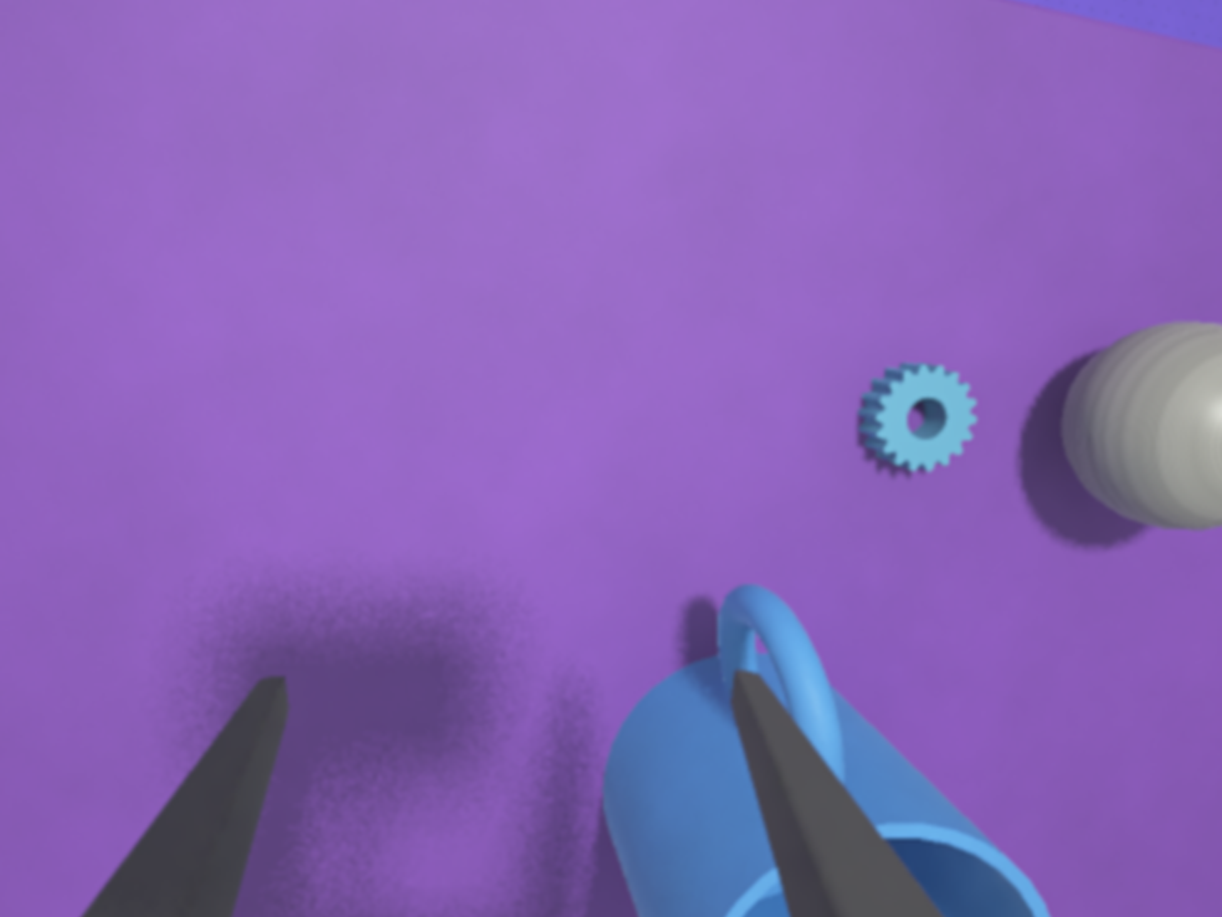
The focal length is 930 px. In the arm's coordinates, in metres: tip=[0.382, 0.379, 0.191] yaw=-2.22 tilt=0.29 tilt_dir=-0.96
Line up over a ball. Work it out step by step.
Ball: pixel (1188, 426)
Going straight down, the gripper lands at: (471, 503)
Gap right in the image ≈ 0.176 m
Gap up in the image ≈ 0.027 m
Image right, in the arm's axes = (cos(yaw), sin(yaw)) = (cos(-2.22), sin(-2.22)) = (-0.605, -0.797)
Image up, in the arm's axes = (-sin(yaw), cos(yaw)) = (0.797, -0.605)
Move = gap right × image right + gap up × image up = 0.176 × (-0.605, -0.797) + 0.027 × (0.797, -0.605) = (-0.085, -0.157) m
Target = tip + move = (0.382, 0.379) + (-0.085, -0.157) = (0.297, 0.222) m
Length of the move = √((-0.085)² + (-0.157)²) = 0.179 m
Lined up already (within 0.02 m)? 0.179 ≥ 0.02, so no
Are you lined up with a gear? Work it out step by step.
Gear: pixel (935, 423)
Going straight down, the gripper lands at: (471, 503)
Gap right in the image ≈ 0.134 m
Gap up in the image ≈ 0.022 m
Image right, in the arm's axes = (cos(yaw), sin(yaw)) = (cos(-2.22), sin(-2.22)) = (-0.605, -0.797)
Image up, in the arm's axes = (-sin(yaw), cos(yaw)) = (0.797, -0.605)
Move = gap right × image right + gap up × image up = 0.134 × (-0.605, -0.797) + 0.022 × (0.797, -0.605) = (-0.064, -0.120) m
Target = tip + move = (0.382, 0.379) + (-0.064, -0.120) = (0.318, 0.259) m
Length of the move = √((-0.064)² + (-0.120)²) = 0.136 m
Lined up (within 0.02 m)? 0.136 ≥ 0.02, so no
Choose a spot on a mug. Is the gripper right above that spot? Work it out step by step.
Mug: pixel (724, 856)
Going straight down, the gripper lands at: (471, 503)
Gap right in the image ≈ 0.050 m
Gap up in the image ≈ -0.061 m
Image right, in the arm's axes = (cos(yaw), sin(yaw)) = (cos(-2.22), sin(-2.22)) = (-0.605, -0.797)
Image up, in the arm's axes = (-sin(yaw), cos(yaw)) = (0.797, -0.605)
Move = gap right × image right + gap up × image up = 0.050 × (-0.605, -0.797) + (-0.061) × (0.797, -0.605) = (-0.079, -0.003) m
Target = tip + move = (0.382, 0.379) + (-0.079, -0.003) = (0.303, 0.376) m
Length of the move = √((-0.079)² + (-0.003)²) = 0.079 m
Lined up (within 0.02 m)? 0.079 ≥ 0.02, so no
